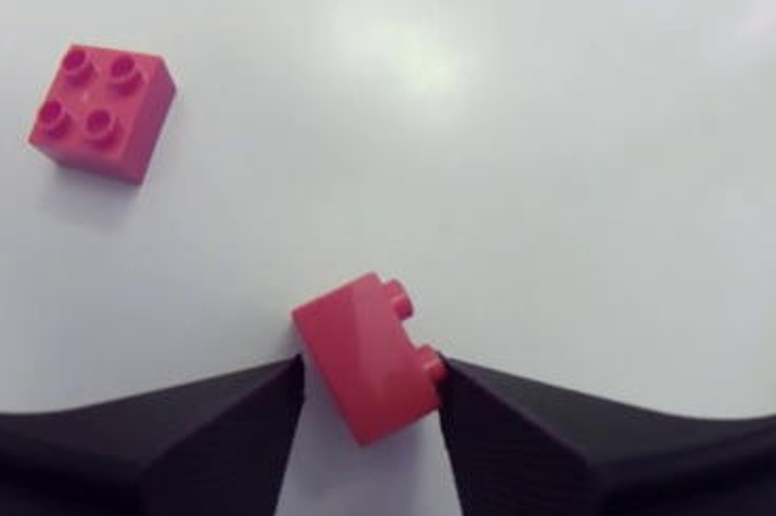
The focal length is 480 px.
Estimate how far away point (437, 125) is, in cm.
13.9
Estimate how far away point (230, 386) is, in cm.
7.5
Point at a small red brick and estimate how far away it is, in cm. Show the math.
Position in the image: (372, 356)
Endpoints: (338, 288), (410, 424)
Apparent size = √((410 − 338)² + (424 − 288)²) = 154 px
Actual size ≈ 3.2 cm
Depth = focal length × actual size ÷ apparent size = 480 × 3.2 ÷ 154 = 10.0 cm
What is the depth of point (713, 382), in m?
0.137
